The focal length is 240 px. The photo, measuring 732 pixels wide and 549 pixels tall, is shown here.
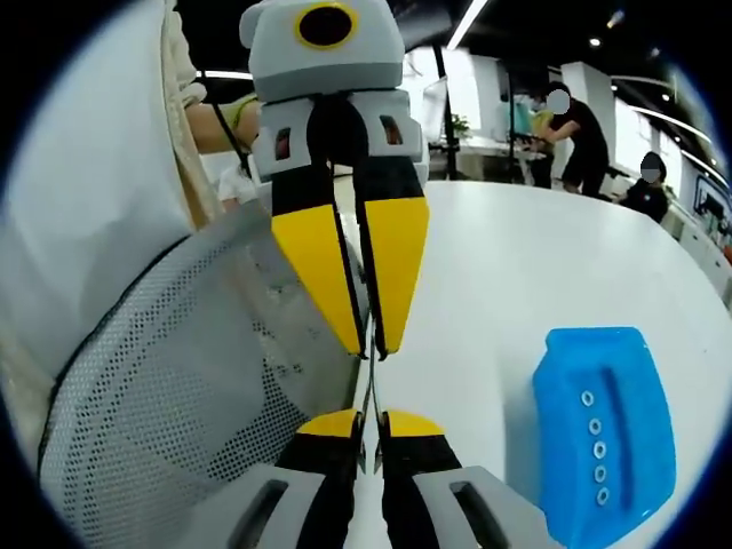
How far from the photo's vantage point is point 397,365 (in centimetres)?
20.7

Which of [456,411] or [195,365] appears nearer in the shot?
[195,365]

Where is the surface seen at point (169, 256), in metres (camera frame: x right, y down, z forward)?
(-0.139, -0.026, 0.126)

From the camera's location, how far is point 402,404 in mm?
177

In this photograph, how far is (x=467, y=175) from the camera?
8.383 feet

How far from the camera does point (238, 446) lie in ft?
0.470

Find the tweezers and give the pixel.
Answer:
[368, 390]

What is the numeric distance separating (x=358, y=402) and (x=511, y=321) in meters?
0.173

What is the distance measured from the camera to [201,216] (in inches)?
6.33

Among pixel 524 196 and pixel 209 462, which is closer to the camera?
pixel 209 462

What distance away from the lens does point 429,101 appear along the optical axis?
68.3 centimetres

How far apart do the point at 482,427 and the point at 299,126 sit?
22.1 cm

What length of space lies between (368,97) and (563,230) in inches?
18.78

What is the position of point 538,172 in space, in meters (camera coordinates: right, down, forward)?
(1.555, -1.115, 1.612)

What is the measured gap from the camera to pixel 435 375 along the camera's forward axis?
0.192 m

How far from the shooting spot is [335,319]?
0.072m

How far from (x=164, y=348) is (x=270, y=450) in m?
0.118

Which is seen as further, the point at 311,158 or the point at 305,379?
the point at 305,379
